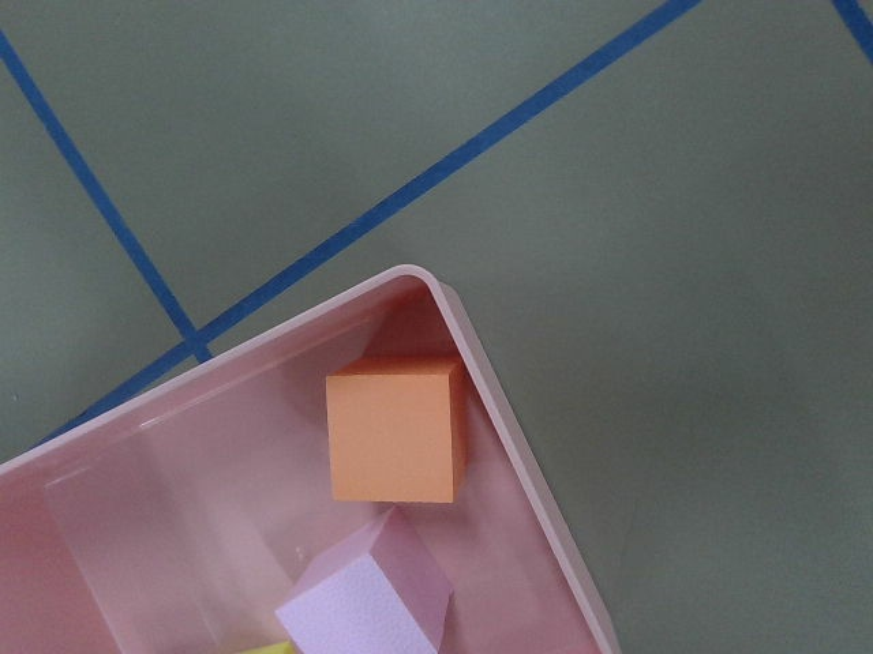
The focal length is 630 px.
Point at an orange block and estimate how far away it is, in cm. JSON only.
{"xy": [396, 408], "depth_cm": 30.4}
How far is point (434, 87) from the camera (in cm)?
34.6
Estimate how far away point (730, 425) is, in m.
0.338
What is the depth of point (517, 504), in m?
0.360
